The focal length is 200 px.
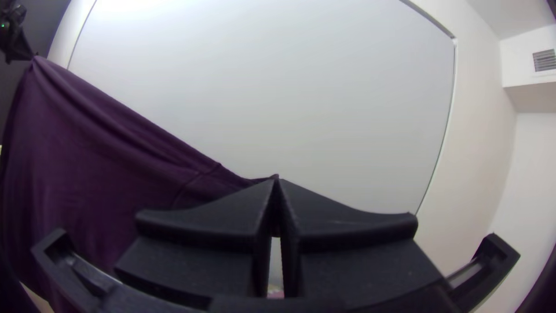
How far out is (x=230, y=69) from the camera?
57.4 cm

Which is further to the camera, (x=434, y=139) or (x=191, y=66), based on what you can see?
(x=434, y=139)

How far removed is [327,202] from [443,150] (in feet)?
2.854

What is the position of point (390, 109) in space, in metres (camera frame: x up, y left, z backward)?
(0.082, -0.394, -0.622)

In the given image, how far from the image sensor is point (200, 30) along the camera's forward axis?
0.553 m

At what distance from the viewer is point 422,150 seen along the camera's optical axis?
64.9cm

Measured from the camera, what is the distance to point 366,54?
59.7 cm

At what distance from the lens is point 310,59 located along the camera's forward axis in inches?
23.16

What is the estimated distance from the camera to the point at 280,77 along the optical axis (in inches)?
23.13

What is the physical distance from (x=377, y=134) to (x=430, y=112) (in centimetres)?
29.1

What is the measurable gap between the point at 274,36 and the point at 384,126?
477 millimetres

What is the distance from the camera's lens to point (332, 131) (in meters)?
0.614

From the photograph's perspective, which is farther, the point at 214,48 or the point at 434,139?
the point at 434,139

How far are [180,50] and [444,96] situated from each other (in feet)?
3.448

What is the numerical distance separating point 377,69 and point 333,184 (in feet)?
1.389

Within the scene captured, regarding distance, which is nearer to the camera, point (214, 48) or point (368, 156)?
point (214, 48)

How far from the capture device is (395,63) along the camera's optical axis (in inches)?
23.88

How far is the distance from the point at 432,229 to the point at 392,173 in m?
0.434

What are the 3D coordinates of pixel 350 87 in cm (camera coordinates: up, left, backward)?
(14.8, -23.2, -60.5)

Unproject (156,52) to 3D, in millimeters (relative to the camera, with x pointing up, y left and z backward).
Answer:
(275, 419, -546)

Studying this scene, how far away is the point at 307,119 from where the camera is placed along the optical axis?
605 millimetres
